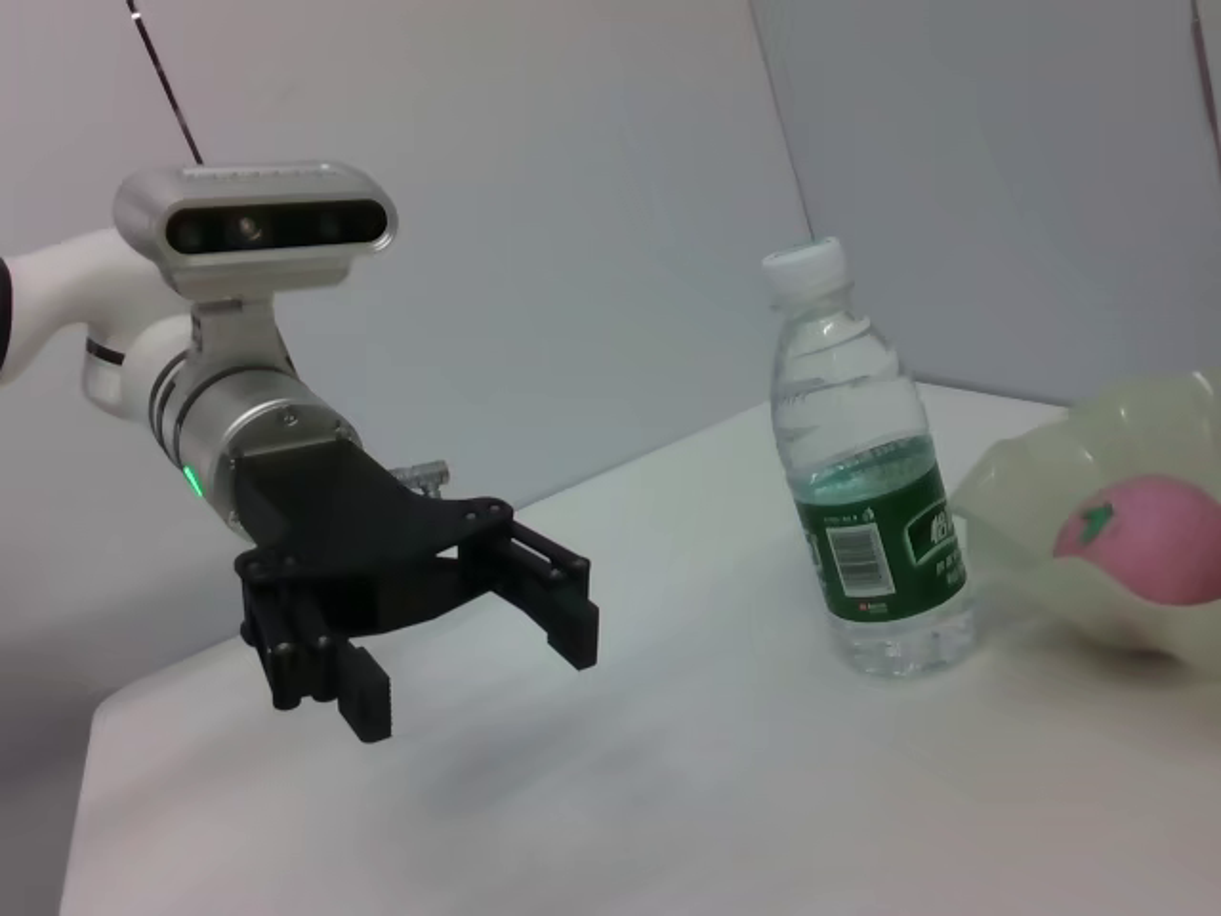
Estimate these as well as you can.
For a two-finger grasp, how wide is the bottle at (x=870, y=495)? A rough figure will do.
About 6 cm.

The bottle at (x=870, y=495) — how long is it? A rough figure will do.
About 18 cm.

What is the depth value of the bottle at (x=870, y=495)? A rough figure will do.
About 45 cm.

